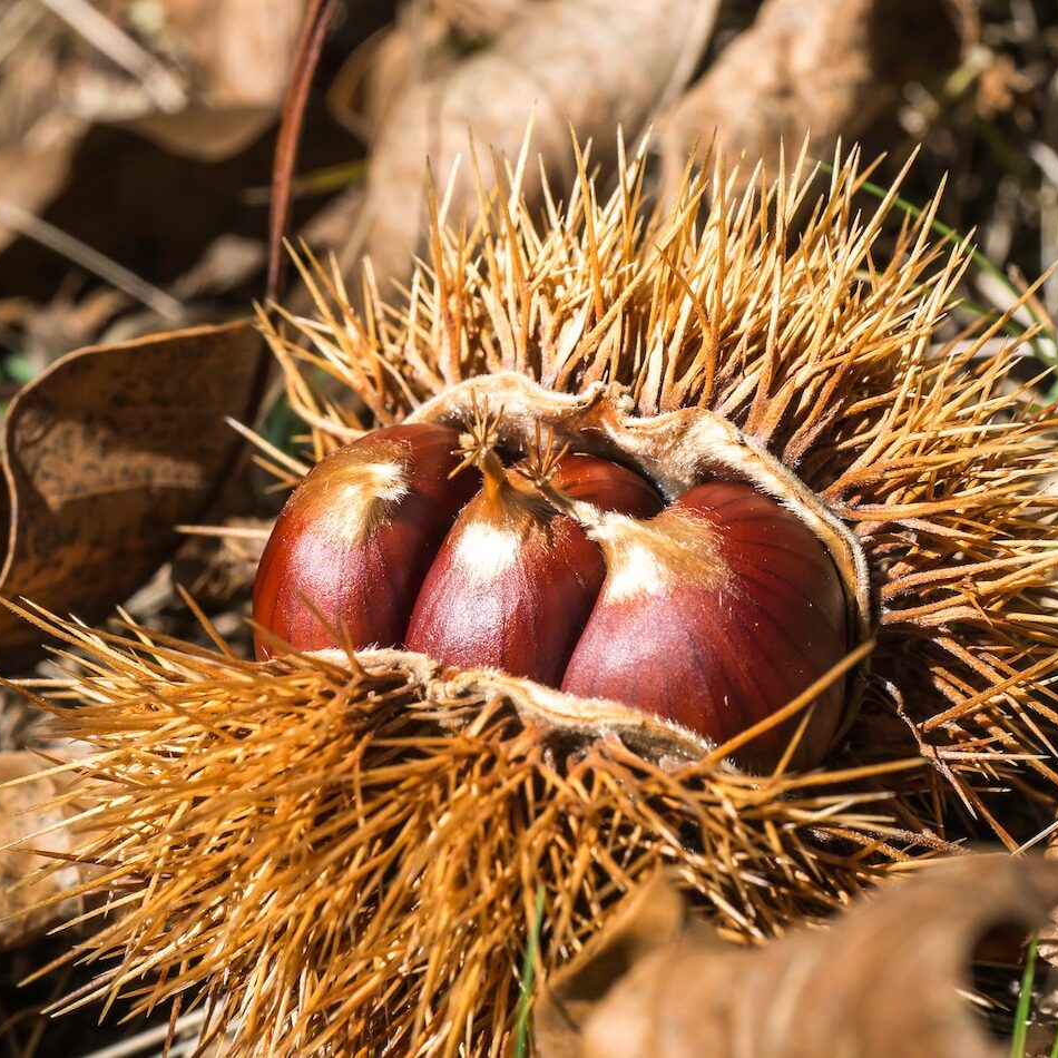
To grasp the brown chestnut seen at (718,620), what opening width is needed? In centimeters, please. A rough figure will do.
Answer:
Around 2 cm across.
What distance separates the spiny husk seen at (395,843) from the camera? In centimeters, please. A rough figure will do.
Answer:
Around 15 cm.
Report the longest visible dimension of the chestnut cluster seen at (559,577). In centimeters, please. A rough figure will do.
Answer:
Approximately 5 cm.
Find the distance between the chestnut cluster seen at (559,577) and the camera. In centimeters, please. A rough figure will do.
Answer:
About 16 cm.
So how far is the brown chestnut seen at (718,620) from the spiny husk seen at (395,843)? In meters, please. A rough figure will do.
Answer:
Around 0.03 m, point to point.
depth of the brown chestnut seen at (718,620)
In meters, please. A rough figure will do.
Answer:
Estimated at 0.15 m.
